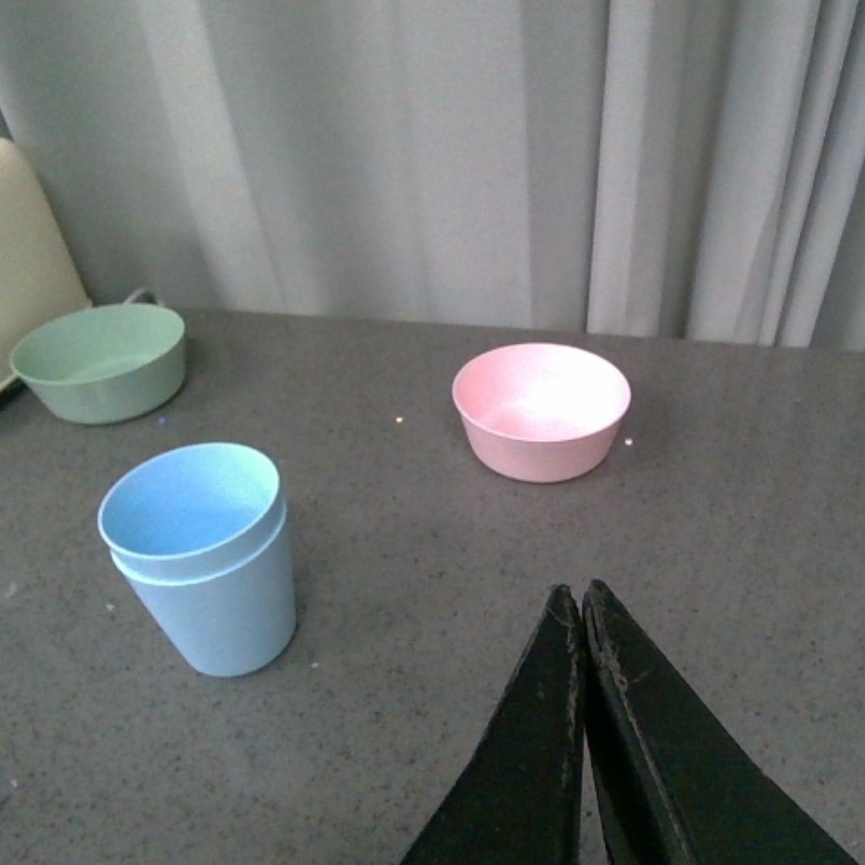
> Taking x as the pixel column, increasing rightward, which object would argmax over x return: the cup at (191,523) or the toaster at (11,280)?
the cup
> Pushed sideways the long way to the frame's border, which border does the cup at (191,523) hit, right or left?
right
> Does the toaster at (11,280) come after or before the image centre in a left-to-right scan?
before
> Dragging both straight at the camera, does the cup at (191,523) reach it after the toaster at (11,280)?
no
